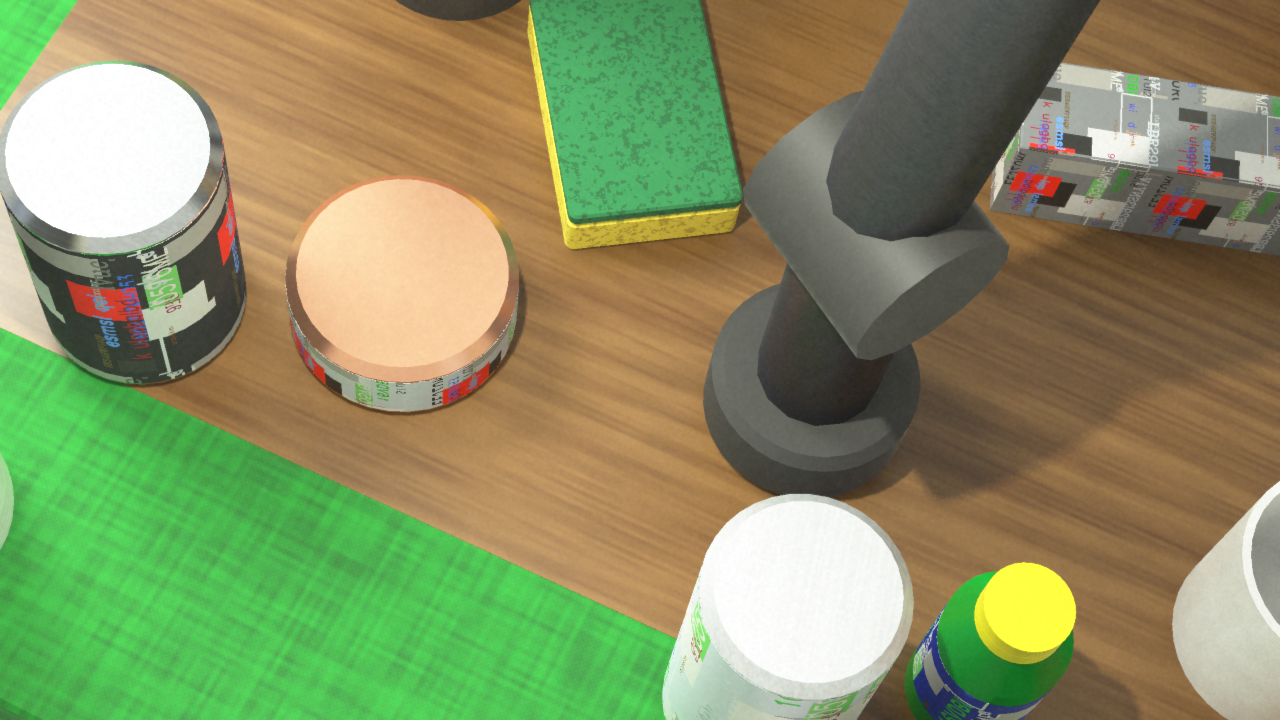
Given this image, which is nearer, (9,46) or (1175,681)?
(1175,681)

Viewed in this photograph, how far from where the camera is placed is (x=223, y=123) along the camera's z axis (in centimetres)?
84.3

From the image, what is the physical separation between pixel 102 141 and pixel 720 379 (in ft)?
0.758

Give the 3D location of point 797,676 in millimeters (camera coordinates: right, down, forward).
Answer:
(47, 94, 641)

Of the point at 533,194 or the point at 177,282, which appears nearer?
the point at 177,282

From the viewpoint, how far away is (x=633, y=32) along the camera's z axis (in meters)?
0.846

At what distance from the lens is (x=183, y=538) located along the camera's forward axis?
77.0 centimetres

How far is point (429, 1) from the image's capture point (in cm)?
86.3

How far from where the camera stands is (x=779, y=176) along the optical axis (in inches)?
26.34

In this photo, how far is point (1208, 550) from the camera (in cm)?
80.3

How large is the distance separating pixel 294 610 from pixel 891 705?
0.215m

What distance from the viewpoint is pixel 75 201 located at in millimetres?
700

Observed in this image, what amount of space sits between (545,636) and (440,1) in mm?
264

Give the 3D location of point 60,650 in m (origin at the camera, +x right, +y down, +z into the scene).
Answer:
(-0.201, 0.101, 0.749)

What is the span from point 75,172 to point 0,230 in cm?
12.5

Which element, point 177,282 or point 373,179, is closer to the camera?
point 177,282

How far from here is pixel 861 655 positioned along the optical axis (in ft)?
2.117

